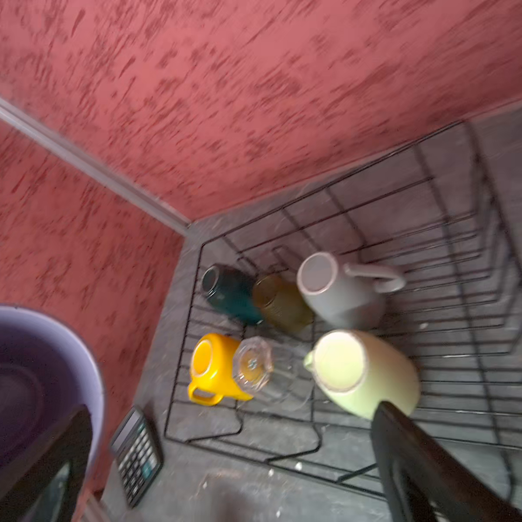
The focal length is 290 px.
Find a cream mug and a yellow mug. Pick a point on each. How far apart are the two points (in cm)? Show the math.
Cream mug: at (361, 372), depth ~ 27.1 cm
Yellow mug: at (211, 368), depth ~ 42.0 cm
Offset in the image plane ~ 15.6 cm
Depth offset = 42.0 - 27.1 = 14.9 cm
Distance = sqrt(offset in the image plane**2 + depth offset**2) = sqrt(15.6**2 + 14.9**2) = 21.6 cm
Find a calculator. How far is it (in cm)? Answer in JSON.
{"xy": [135, 448], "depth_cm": 63.3}
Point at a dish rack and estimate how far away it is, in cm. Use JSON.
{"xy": [411, 212], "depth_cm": 43.5}
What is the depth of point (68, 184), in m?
0.78
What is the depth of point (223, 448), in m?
0.50
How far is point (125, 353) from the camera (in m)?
0.84
